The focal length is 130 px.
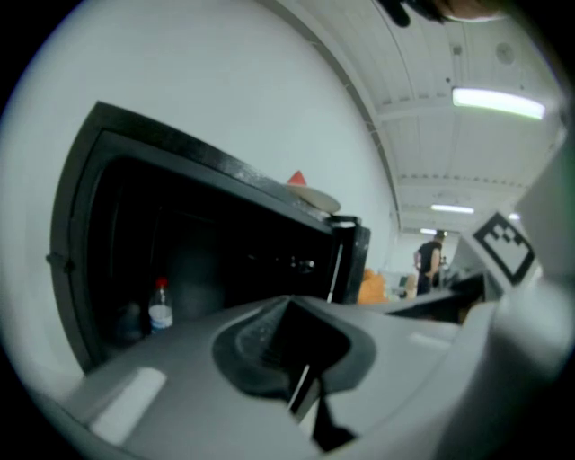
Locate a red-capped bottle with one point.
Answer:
[160,309]

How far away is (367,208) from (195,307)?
173.5 centimetres

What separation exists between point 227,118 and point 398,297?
287.5 cm

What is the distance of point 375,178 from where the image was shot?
168.1 cm

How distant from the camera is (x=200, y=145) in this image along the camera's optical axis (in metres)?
0.08

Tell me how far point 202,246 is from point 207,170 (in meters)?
0.34

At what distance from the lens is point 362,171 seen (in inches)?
50.54

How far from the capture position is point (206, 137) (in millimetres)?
354

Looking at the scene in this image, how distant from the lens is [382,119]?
1259 mm

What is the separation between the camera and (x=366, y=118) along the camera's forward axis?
4.478 ft

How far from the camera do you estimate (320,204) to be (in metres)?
0.20

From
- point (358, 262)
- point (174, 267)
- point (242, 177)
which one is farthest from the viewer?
point (174, 267)

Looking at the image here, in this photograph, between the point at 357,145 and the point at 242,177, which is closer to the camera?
the point at 242,177

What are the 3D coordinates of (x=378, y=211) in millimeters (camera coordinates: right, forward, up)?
(1389, 1873, 295)

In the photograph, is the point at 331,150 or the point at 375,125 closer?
the point at 331,150

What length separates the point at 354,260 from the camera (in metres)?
0.24

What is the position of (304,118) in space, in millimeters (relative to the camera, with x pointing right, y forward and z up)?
(85, 644, 647)

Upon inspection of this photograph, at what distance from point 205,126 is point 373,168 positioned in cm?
196.9
